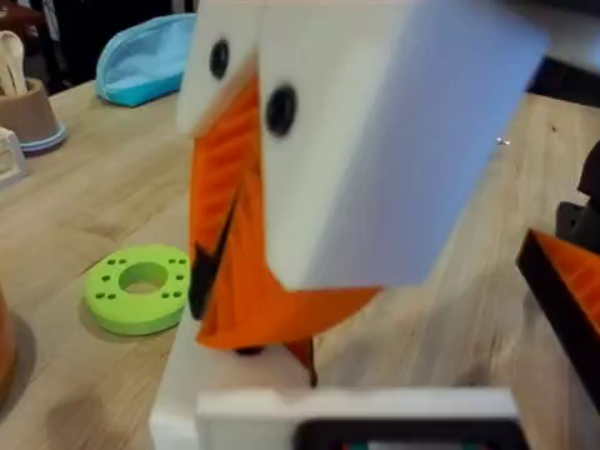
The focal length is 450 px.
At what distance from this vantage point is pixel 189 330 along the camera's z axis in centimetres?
14.3

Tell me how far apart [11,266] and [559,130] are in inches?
29.74

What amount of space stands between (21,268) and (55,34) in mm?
2580

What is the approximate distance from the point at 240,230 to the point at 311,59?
0.054 metres

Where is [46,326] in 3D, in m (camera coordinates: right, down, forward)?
(-0.191, 0.077, 0.346)

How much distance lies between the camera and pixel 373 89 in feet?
0.254

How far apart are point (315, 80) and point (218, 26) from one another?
65mm

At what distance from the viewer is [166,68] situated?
0.689m

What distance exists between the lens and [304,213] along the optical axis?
0.293 ft

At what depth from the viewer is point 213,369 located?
4.75 inches

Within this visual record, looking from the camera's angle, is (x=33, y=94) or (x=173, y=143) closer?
(x=33, y=94)

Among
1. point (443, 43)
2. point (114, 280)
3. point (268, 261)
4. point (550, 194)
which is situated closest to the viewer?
point (443, 43)

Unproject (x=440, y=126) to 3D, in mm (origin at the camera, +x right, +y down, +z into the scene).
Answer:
(26, -18, 84)

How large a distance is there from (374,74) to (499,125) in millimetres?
30

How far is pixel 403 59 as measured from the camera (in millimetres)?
75

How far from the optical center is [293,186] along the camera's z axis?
92 millimetres

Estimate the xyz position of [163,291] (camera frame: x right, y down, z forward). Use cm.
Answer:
(-10.6, 5.2, 35.6)

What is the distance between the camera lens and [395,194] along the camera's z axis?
8.8 cm

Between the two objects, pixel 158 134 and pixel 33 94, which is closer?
pixel 33 94

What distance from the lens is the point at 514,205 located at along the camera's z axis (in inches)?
20.89

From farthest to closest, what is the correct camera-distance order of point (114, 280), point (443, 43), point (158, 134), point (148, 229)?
point (158, 134)
point (148, 229)
point (114, 280)
point (443, 43)

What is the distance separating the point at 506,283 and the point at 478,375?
0.389 feet

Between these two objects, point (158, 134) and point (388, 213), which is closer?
point (388, 213)
